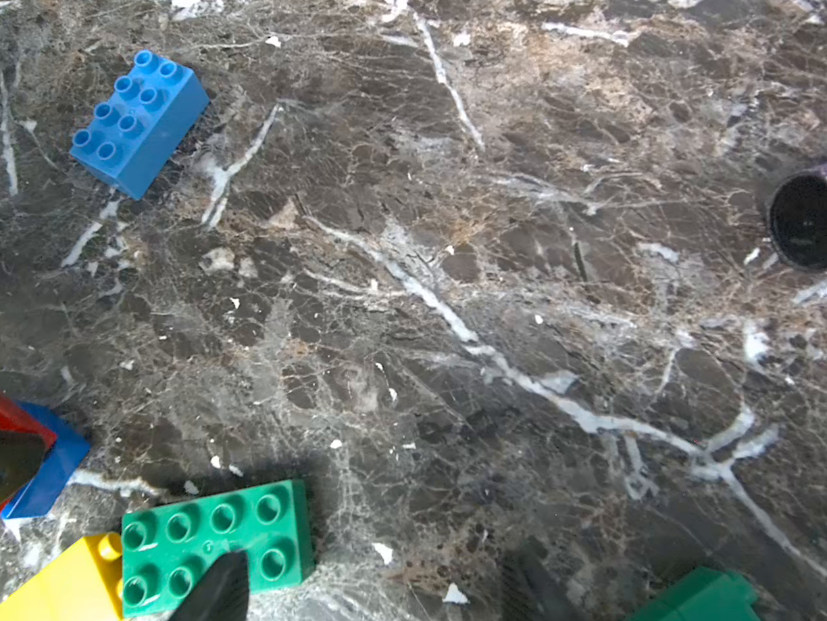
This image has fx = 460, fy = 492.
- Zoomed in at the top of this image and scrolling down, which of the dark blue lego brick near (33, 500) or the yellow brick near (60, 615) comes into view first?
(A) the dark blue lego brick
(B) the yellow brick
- A
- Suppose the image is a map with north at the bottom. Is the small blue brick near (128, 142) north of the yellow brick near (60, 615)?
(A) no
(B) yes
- A
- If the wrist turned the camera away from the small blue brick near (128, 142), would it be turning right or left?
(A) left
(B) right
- B
